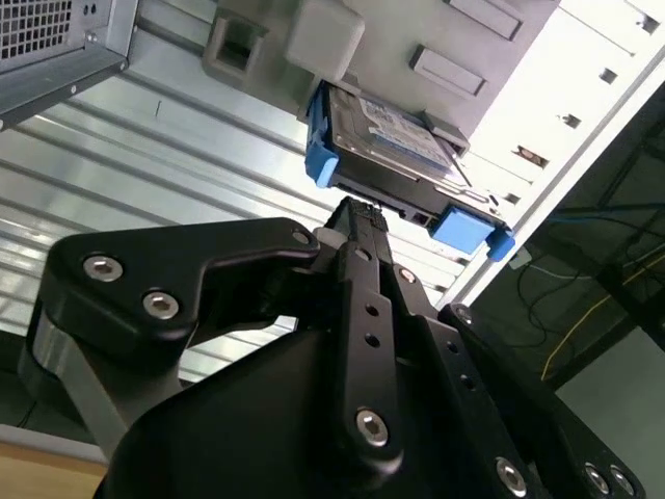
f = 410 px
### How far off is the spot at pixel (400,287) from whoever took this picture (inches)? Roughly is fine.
5in.

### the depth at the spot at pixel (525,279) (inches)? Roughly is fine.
Estimated at 58in.

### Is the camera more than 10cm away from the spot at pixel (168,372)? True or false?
False.

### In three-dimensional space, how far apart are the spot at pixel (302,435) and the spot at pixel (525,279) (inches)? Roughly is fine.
It comes to 62in.

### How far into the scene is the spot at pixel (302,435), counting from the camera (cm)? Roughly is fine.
7cm or so.

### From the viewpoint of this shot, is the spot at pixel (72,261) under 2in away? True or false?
False.

